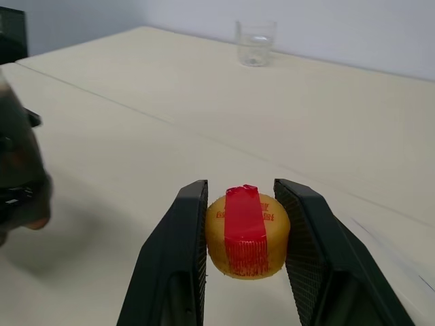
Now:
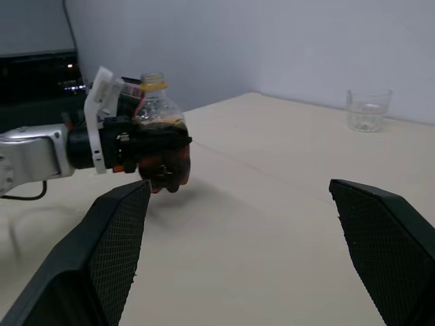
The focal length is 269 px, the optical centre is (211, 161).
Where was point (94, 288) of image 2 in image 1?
on the gripper
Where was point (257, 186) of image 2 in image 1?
[141, 127]
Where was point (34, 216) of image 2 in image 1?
out of view
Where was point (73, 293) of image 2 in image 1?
on the gripper
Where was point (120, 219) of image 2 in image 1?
on the gripper
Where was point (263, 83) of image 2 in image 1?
[156, 15]
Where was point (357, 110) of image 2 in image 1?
[246, 43]
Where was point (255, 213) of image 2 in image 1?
[135, 156]
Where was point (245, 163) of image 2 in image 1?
[130, 104]
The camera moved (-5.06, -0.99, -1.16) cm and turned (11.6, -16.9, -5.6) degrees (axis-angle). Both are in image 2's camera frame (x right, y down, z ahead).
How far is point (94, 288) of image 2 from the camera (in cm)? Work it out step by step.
Same point in image 1: it moves with the camera, so can't triangulate
Depth ≈ 5.8 cm
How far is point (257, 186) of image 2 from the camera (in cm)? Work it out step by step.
Same point in image 1: (141, 127)
Lens distortion: small
Without the rotation = (141, 127) rotated by (-11.6, 16.9, 5.6) degrees = (223, 180)
Parallax in x = 223 - 257 = -34 px
Pixels from centre = 223 - 211 = 12 px
Depth = (focal length * move right - pixels from centre * move ahead) / parallax = (269 * (-5.06) - 12 * (-1.16)) / (-34) = (-1361.14 - (-13.92)) / (-34) = -1347.22 / (-34) = 39.6 cm
